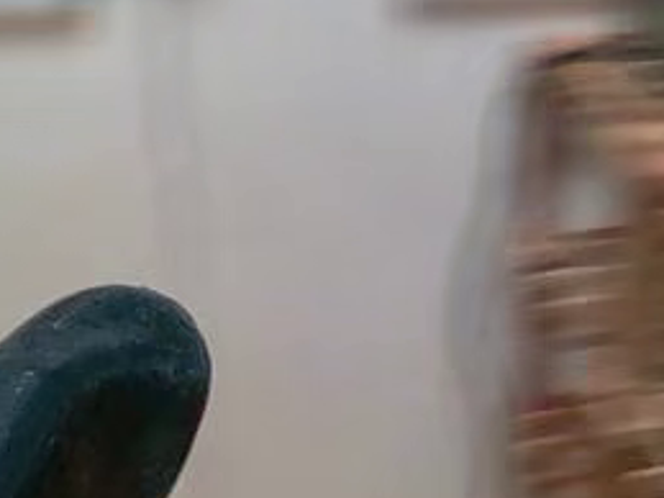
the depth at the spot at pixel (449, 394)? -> 1007 millimetres
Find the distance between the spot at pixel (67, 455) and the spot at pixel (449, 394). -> 951 millimetres
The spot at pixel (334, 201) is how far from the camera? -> 897 millimetres
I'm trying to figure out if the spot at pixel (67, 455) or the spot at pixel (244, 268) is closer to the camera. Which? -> the spot at pixel (67, 455)
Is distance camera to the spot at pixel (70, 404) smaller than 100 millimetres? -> yes
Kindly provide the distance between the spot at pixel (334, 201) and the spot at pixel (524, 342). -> 225 millimetres
